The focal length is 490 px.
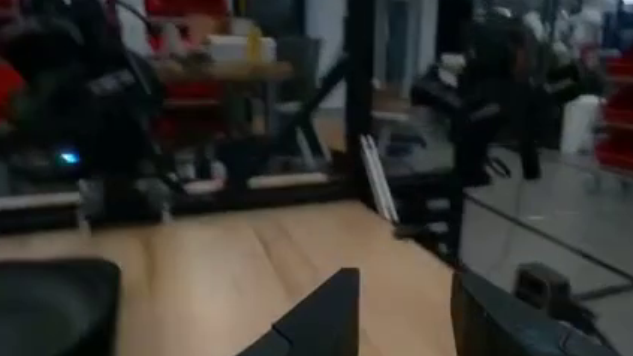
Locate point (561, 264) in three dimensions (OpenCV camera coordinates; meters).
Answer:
(1.347, 0.469, 2.498)

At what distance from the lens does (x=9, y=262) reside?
54.2 centimetres

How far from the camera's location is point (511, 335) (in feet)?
0.23

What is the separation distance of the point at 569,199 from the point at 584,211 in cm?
29.0

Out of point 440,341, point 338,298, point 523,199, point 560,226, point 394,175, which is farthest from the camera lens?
point 523,199

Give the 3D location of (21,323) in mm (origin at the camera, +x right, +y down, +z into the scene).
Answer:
(-266, 134, 461)

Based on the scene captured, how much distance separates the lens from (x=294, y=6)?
4583 millimetres

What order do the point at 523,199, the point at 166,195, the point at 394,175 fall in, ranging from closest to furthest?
the point at 166,195, the point at 394,175, the point at 523,199

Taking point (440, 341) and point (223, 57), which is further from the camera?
point (223, 57)

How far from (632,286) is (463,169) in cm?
192.6

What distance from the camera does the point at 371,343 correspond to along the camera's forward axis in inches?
16.74

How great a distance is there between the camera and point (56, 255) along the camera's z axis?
620 mm

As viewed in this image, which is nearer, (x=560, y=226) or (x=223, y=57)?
(x=223, y=57)

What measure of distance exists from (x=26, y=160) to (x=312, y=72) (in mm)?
2112

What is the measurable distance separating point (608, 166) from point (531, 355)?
4002 mm

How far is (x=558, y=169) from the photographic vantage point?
4.45 metres

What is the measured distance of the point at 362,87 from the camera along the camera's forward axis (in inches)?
30.97

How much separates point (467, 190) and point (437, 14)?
4.59 metres

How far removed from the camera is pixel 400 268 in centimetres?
57.4

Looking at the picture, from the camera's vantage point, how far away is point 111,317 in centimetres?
44.9

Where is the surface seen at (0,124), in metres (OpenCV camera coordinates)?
(-0.325, -0.054, 0.544)

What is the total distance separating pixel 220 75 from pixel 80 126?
181.8 centimetres

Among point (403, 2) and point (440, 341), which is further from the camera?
point (403, 2)
